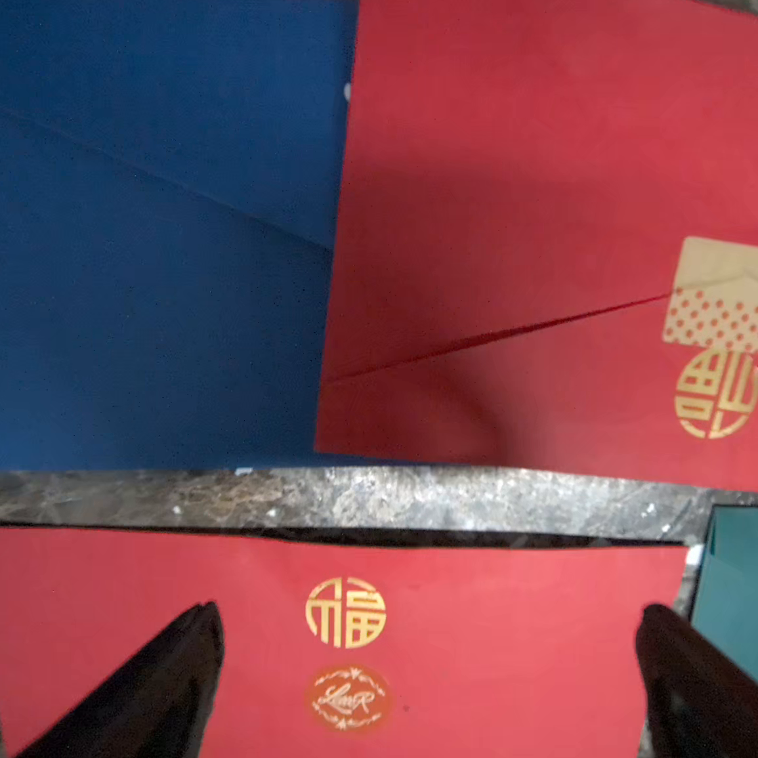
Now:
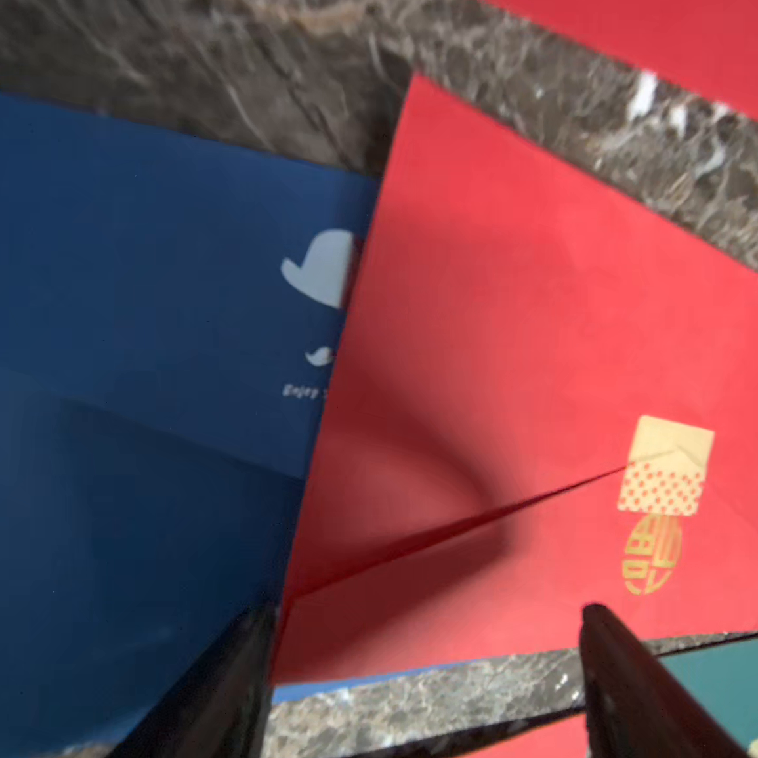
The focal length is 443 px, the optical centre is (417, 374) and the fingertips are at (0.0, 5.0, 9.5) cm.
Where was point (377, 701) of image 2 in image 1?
[455, 487]
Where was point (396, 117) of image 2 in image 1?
out of view
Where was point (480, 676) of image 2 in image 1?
[553, 487]
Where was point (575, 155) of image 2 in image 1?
out of view
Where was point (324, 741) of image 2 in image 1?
[414, 511]
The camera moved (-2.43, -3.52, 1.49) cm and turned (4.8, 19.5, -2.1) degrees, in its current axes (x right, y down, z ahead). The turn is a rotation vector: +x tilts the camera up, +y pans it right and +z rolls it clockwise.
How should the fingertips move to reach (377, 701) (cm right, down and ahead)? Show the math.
In image 1: (455, 487)
Lens distortion: small
With the camera's turn undone = (455, 487) rotated by (-4.8, -19.5, 2.1) degrees = (295, 531)
Parallax in y = 531 - 701 = -170 px
Pixels from centre = 531 - 374 = 157 px
Depth = (focal length * move down - pixels from centre * move ahead) / parallax = (443 * (-3.52) - 157 * 1.49) / (-170) = (-1559.36 - 233.93) / (-170) = -1793.29 / (-170) = 10.5 cm
Right of the camera ≈ -0.9 cm
Down from the camera ≈ 7.3 cm
From the fingertips = (right, down, depth) - fingertips = (-0.9, 7.3, 10.5) - (0.0, 5.0, 9.5) = (-0.9, 2.3, 1.0) cm
Between the fingers? no
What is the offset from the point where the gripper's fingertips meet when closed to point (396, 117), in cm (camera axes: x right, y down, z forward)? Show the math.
In image 1: out of view, so can't triangulate
Estimated depth ≈ 8.8 cm
Right of the camera ≈ -0.4 cm
Down from the camera ≈ -4.8 cm
From the fingertips = (right, down, depth) - fingertips = (-0.4, -4.8, 8.8) - (0.0, 5.0, 9.5) = (-0.4, -9.8, -0.7) cm
Between the fingers? no
